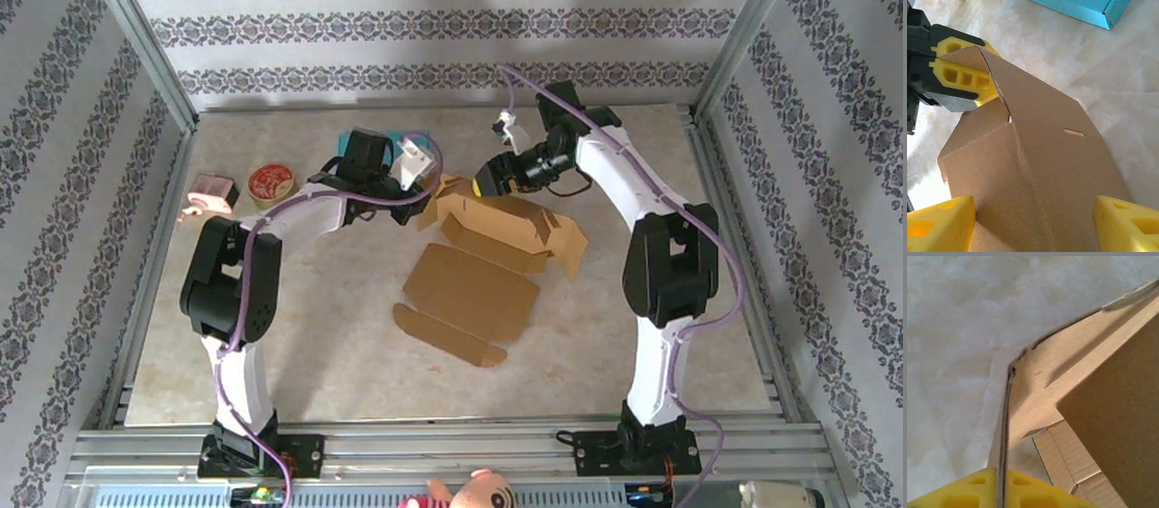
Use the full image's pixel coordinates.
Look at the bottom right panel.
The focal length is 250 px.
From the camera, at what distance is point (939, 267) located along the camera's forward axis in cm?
25.0

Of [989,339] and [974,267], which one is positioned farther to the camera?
[974,267]

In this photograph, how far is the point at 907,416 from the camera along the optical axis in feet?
0.601

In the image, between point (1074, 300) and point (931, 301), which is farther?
point (1074, 300)

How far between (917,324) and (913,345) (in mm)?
22

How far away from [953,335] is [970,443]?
99 millimetres

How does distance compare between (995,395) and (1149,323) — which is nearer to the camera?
(1149,323)

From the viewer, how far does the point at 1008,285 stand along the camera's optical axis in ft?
0.854

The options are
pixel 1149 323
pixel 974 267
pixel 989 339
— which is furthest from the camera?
pixel 974 267

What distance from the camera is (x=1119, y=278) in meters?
0.300

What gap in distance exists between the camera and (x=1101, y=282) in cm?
29.2

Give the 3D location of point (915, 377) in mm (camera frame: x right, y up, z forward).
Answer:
(-97, 4, 197)

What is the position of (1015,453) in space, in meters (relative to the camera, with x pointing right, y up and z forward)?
(-0.014, -0.055, 0.192)

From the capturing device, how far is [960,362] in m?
0.212

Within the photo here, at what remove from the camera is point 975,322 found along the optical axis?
23.3 centimetres

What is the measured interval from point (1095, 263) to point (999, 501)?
301 millimetres

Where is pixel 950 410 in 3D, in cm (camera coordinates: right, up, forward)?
(-6.5, -2.3, 19.3)

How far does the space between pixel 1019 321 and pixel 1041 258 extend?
0.301 ft

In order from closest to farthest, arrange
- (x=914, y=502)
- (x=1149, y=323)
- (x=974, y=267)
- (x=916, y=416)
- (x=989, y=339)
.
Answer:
(x=914, y=502), (x=1149, y=323), (x=916, y=416), (x=989, y=339), (x=974, y=267)

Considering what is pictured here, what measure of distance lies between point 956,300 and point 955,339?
0.146ft

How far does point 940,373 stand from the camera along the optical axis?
0.669 ft

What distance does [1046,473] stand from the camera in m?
0.192

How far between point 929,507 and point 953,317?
0.652 feet
